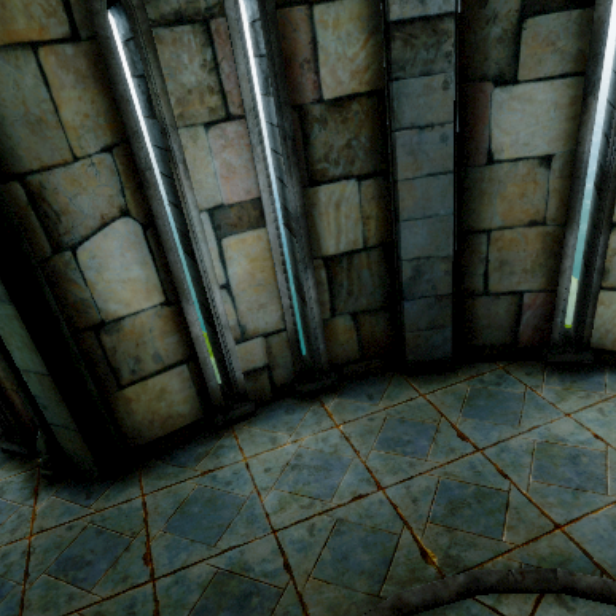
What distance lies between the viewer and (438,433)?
14.8 ft

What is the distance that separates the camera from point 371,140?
451 cm

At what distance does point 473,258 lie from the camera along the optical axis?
194 inches

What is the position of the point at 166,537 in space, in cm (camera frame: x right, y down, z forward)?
(-113, 185, 388)

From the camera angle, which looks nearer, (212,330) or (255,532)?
(255,532)

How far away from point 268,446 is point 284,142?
266 cm

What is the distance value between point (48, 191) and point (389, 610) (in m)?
3.67

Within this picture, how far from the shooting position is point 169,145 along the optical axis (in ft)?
13.4

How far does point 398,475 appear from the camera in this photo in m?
4.11

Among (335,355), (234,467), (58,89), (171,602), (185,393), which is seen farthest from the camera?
(335,355)

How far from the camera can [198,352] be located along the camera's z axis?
15.4ft

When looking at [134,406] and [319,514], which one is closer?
[319,514]

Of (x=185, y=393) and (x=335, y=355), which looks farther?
(x=335, y=355)

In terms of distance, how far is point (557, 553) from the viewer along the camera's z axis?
10.6ft

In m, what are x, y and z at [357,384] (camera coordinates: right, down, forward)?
(0.54, 0.85, 5.39)

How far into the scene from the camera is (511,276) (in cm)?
496

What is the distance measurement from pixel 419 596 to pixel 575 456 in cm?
187

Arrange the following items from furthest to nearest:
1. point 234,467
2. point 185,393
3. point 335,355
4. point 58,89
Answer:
point 335,355
point 185,393
point 234,467
point 58,89

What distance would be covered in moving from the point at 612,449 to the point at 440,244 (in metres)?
2.28

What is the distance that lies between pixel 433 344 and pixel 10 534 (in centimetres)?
425

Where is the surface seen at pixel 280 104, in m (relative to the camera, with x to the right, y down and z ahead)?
(-0.20, -1.55, 4.27)

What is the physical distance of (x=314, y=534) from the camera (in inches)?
145

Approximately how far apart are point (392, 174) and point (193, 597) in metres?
3.72
